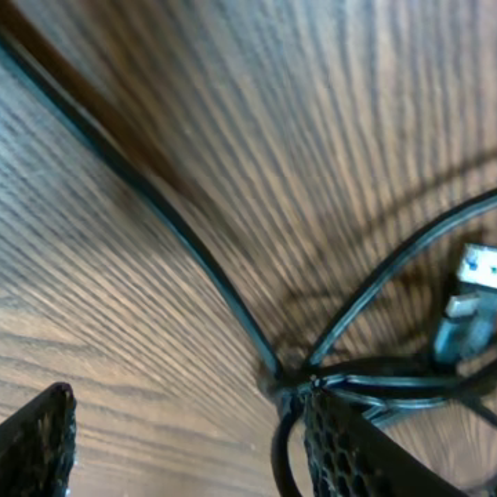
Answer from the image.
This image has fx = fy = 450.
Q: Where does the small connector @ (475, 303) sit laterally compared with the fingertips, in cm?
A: Right: 9.4 cm
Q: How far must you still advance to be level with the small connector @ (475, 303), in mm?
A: 55 mm
